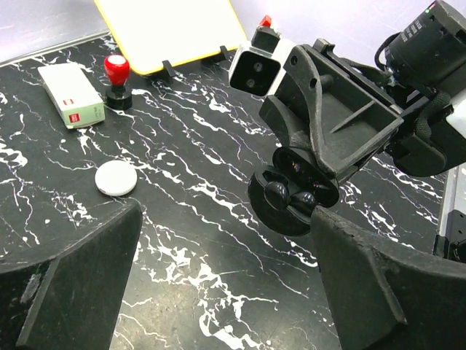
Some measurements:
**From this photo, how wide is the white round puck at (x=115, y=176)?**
50mm

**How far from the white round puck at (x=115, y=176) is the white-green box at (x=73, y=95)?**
143mm

